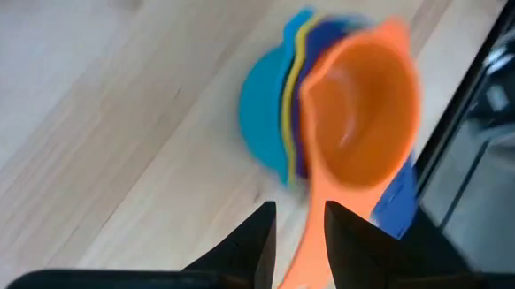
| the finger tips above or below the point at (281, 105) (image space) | below |
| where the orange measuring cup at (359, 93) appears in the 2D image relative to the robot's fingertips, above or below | above |
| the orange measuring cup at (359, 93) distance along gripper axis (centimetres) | 5.9 |
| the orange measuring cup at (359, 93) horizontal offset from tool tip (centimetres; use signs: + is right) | 3.6 |
